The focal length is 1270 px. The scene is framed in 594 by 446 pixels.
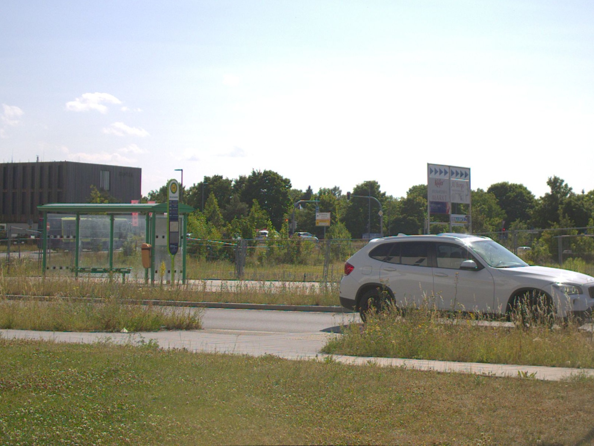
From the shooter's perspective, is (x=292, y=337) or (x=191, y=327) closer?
(x=292, y=337)

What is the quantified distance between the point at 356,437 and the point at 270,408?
1254 mm

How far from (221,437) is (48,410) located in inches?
59.5

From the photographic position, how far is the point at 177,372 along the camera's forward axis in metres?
11.2

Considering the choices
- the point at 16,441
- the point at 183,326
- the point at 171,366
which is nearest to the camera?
the point at 16,441

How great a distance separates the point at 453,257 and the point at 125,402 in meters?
11.9

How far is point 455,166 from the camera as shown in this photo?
32.7 meters

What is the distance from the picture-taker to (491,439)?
8.36 meters

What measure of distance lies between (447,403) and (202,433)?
8.26ft

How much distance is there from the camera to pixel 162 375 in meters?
11.0

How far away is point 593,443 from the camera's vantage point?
8426 millimetres

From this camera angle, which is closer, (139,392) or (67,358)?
(139,392)

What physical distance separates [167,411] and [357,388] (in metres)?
2.07

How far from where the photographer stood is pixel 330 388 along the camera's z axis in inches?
408

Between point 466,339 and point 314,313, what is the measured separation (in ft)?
30.8

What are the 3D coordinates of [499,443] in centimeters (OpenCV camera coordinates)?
(132, 142, 826)

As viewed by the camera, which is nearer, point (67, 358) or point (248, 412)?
point (248, 412)

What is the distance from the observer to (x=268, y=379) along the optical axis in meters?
10.7

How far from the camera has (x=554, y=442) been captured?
8.41 meters

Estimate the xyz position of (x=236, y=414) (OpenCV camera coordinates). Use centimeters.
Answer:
(-43, 134, 898)

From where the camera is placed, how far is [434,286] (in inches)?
809

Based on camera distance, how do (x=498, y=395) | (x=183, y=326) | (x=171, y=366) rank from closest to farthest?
(x=498, y=395) → (x=171, y=366) → (x=183, y=326)

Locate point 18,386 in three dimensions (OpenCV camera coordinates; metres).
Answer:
(-2.15, 1.25, 9.82)
